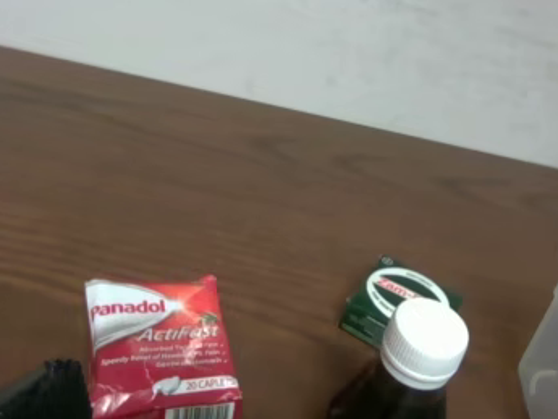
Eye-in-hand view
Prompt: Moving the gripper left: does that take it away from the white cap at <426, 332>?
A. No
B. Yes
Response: B

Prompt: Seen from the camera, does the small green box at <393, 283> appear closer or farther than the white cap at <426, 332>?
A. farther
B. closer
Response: A

